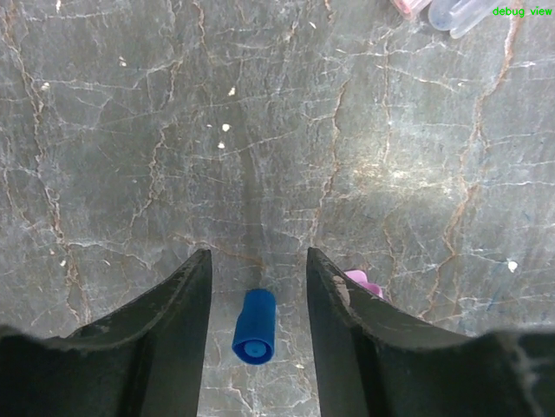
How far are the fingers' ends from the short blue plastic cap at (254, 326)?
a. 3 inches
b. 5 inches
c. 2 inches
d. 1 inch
d
